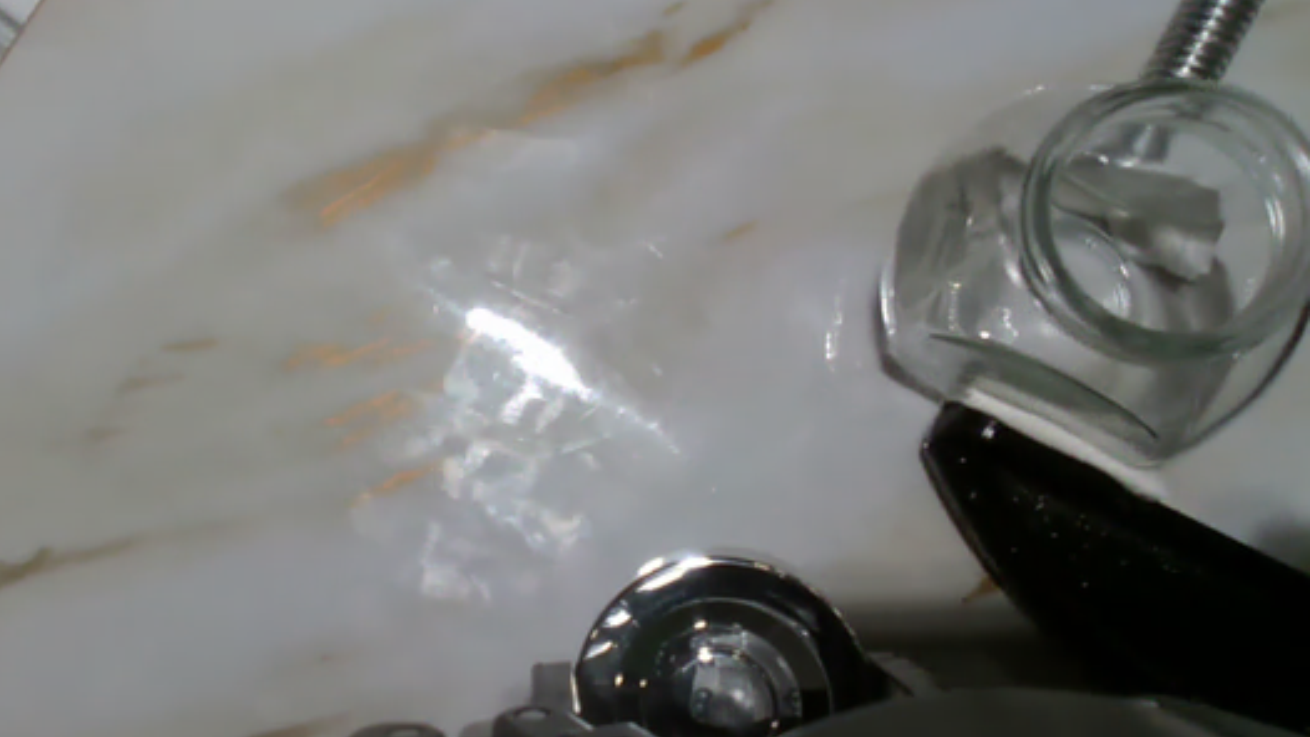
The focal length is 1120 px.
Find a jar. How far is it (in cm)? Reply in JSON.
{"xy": [1114, 255], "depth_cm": 26.7}
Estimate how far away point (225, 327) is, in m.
0.288
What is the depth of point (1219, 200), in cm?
23.6
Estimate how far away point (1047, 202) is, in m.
0.198
